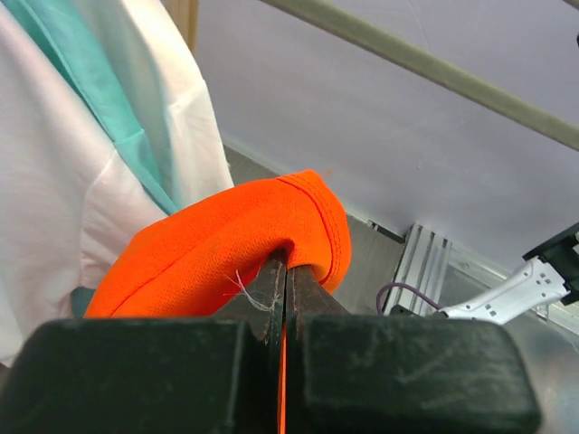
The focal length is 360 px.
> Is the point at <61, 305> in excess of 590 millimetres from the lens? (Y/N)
N.
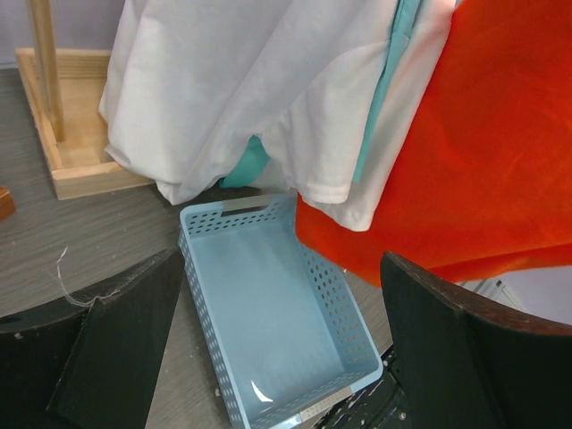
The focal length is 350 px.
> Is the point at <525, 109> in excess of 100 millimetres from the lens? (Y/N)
Y.
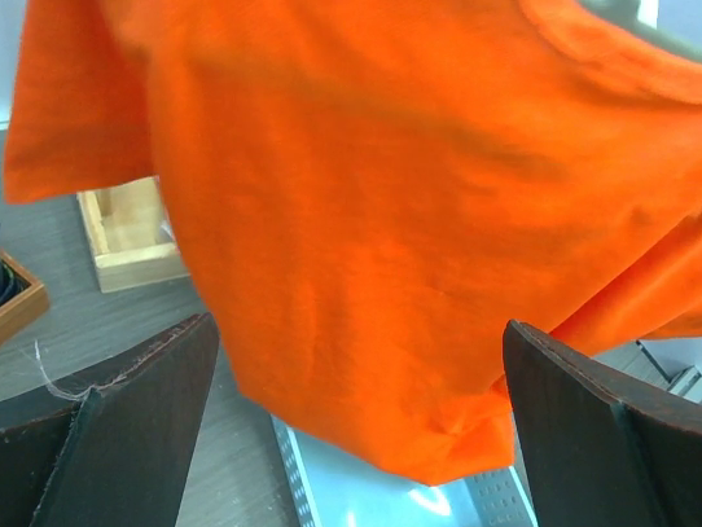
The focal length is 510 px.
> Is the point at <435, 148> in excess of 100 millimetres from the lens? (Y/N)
Y.
